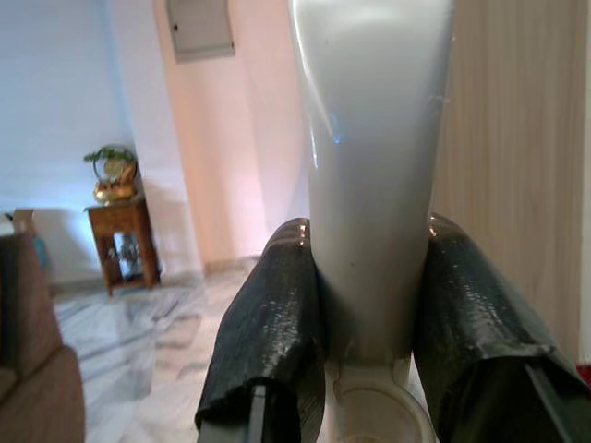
Prompt: Measure how far the spot at pixel [406, 216] and the white dustpan handle seen at [378, 138] are from each other. I need it in mm. Digits only.
Response: 13

Prompt: Estimate the real-world distance between the spot at pixel [349, 396] and the spot at pixel [567, 310]. I need it in mm. Digits only.
Response: 1278

Prompt: Is the separation between the spot at pixel [360, 319] and the camera under 50 millimeters?
Response: No

